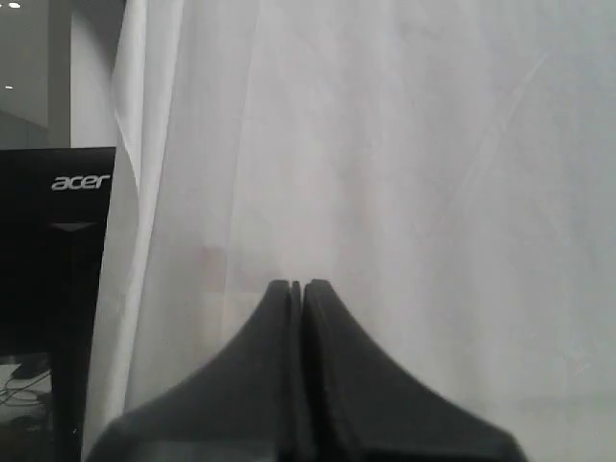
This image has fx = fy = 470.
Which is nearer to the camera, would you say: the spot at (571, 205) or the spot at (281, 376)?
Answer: the spot at (281, 376)
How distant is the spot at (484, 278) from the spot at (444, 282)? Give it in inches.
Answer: about 2.4 inches
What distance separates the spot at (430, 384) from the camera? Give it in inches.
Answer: about 28.1 inches
